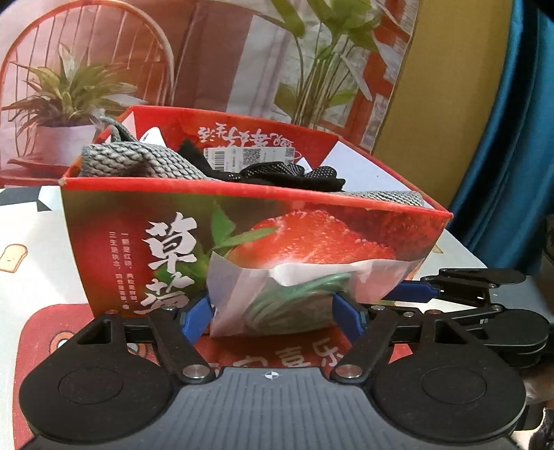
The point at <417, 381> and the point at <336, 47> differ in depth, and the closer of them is the point at <417, 381>.
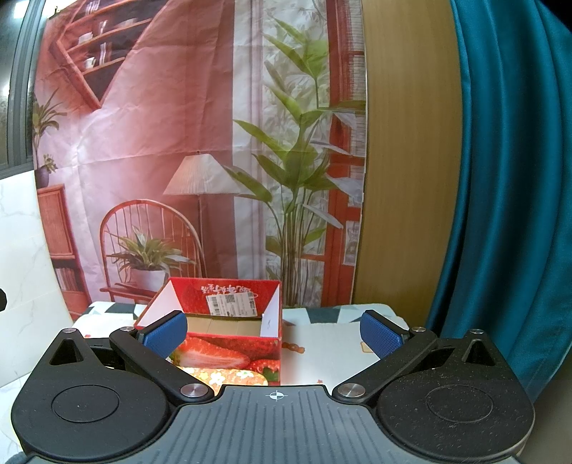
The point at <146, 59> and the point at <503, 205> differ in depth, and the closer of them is the point at <503, 205>.
